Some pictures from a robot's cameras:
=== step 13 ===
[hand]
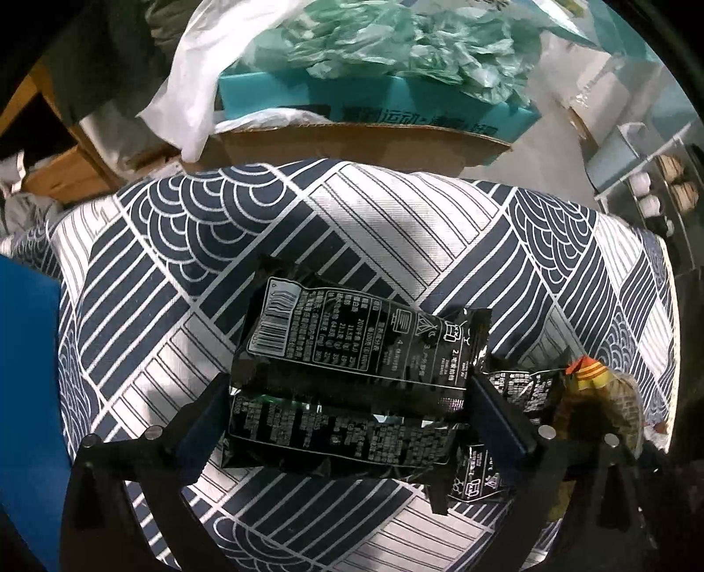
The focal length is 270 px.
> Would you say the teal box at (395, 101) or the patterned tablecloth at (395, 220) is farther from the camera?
The teal box, I'd say.
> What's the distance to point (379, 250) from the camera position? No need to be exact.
Roughly 13 centimeters.
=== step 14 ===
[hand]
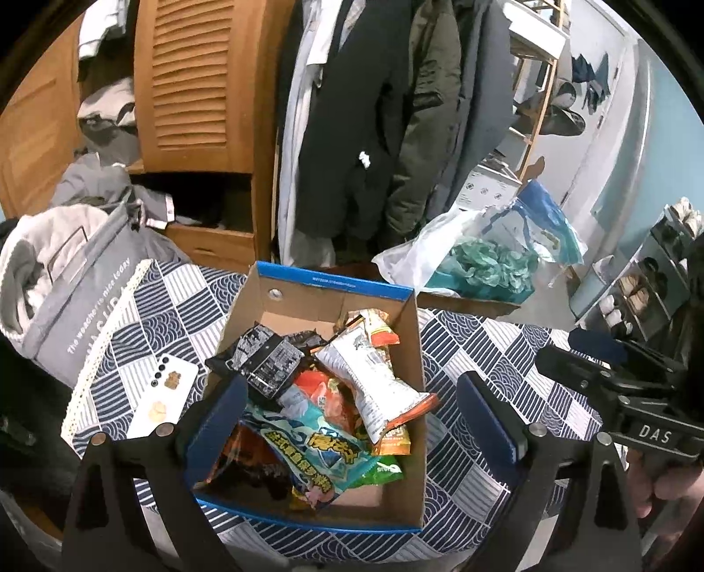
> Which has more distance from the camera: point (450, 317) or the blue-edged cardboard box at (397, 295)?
Point (450, 317) is deeper.
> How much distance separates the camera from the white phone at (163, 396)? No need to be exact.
Roughly 31 centimeters.
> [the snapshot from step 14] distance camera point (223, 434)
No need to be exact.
Depth: 8 centimeters.
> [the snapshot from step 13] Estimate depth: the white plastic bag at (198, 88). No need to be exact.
Approximately 16 centimeters.
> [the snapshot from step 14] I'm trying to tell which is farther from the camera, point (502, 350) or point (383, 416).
Point (502, 350) is farther.
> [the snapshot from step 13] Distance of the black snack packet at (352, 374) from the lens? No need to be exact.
9 centimeters from the camera.
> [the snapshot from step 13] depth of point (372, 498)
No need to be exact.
Somewhere near 11 centimeters.
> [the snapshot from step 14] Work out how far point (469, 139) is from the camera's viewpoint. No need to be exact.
Roughly 47 centimeters from the viewpoint.
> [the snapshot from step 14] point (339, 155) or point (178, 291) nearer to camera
Looks like point (178, 291).
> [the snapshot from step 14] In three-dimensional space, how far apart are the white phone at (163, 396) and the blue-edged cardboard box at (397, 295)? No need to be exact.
They're about 38 centimeters apart.
